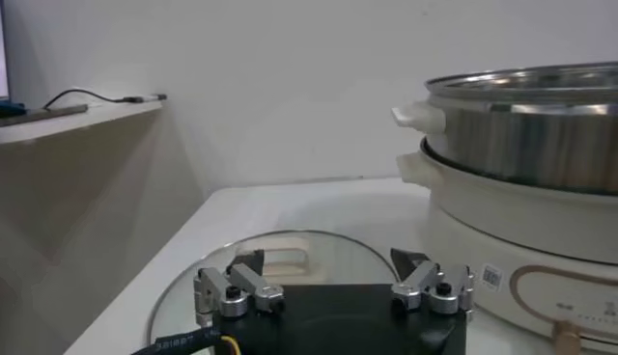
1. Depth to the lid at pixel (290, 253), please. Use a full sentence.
From the viewpoint of this photo, the lid at pixel (290, 253) is 368 millimetres away.
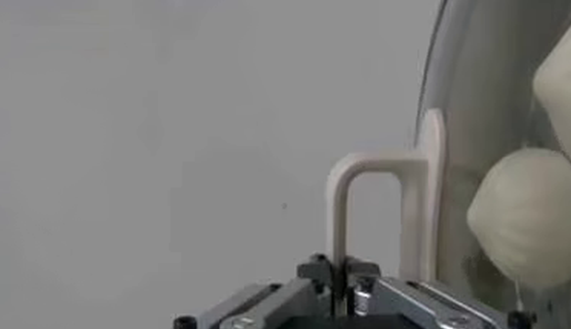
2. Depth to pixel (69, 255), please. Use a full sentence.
From the viewpoint of this photo, pixel (69, 255) is 566 millimetres away.
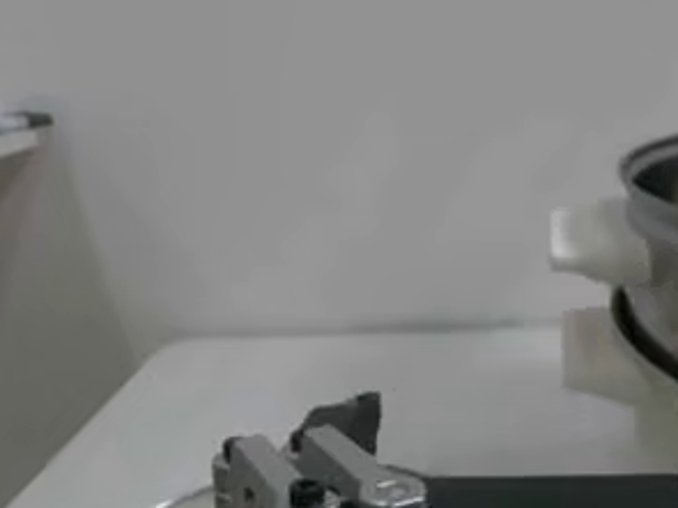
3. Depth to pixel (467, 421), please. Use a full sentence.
From the viewpoint of this photo, pixel (467, 421) is 568 millimetres away.
